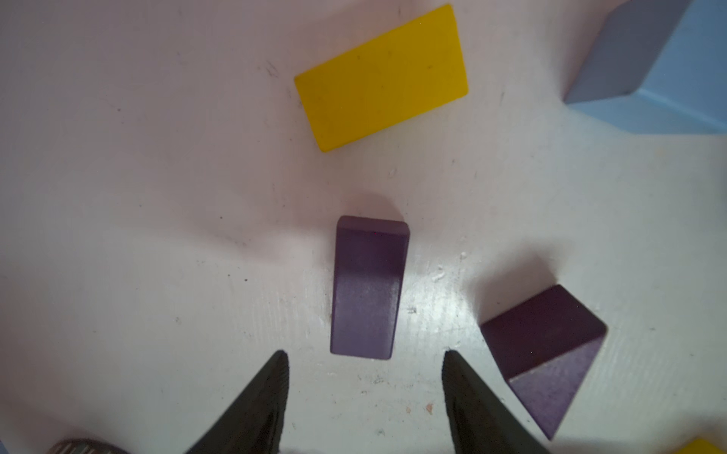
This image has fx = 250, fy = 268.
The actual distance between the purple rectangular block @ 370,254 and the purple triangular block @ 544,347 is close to 76 millimetres.
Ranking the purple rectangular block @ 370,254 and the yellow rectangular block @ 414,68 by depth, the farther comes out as the purple rectangular block.
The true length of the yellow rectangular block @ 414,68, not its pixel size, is 52 millimetres.
